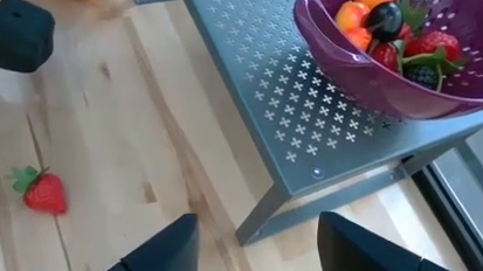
If the image centre were the origin and the x-axis pointed left, would the purple colander's x value be negative or positive?
Options: negative | positive
negative
If you push the purple colander toward the centre of the photo, on which side of it are you, left or right?
Options: right | left
right
